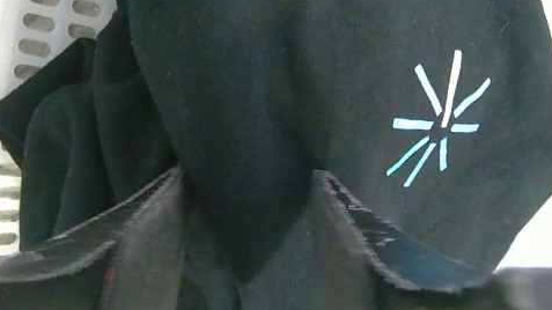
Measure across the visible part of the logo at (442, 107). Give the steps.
Actual size ≈ 4.8 cm
Edge pixels: (411, 184), (461, 62)
Apparent size = √((461 - 411)² + (184 - 62)²) = 132 px
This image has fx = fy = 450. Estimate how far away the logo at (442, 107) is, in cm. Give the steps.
Distance from the camera = focal length × actual size / apparent size = 450 × 4.8 / 132 = 16.4 cm
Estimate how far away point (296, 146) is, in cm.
13.3
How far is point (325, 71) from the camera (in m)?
0.130
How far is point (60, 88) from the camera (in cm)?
16.1
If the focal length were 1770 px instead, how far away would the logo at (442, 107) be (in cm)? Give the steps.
Distance from the camera = focal length × actual size / apparent size = 1770 × 4.8 / 132 = 64.4 cm
